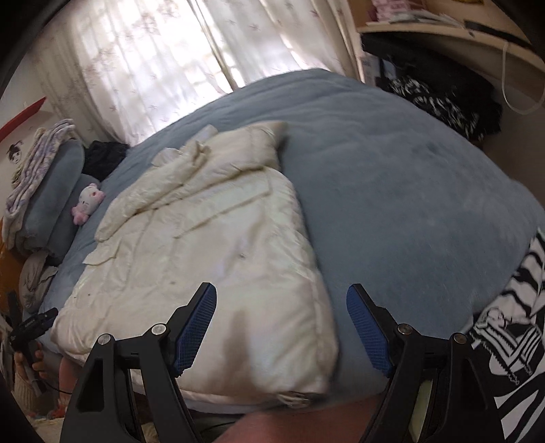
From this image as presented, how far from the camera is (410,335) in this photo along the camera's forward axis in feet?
0.204

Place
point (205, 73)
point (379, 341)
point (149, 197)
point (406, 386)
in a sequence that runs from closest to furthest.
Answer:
point (406, 386)
point (379, 341)
point (149, 197)
point (205, 73)

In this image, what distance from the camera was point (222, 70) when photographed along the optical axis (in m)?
1.329

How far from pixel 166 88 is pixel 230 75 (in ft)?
1.886

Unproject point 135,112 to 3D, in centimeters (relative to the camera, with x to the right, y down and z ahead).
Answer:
(-130.3, -108.6, 141.2)

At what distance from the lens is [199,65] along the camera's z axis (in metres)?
1.263

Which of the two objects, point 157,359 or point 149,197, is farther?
point 149,197

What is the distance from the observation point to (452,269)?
8.18 inches

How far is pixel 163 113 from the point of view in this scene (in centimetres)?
148.9

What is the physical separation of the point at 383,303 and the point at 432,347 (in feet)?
0.629

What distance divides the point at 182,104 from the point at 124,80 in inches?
27.14

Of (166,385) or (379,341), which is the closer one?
(166,385)

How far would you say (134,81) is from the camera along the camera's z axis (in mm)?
1200

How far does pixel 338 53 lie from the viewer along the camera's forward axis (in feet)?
3.844

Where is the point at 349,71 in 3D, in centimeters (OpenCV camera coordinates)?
(59.6, -128.0, 127.0)

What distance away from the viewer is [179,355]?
6.1 cm

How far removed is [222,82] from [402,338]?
191.9cm

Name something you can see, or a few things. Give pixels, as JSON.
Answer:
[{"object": "jacket", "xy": [211, 245]}, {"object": "blanket", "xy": [408, 190]}]
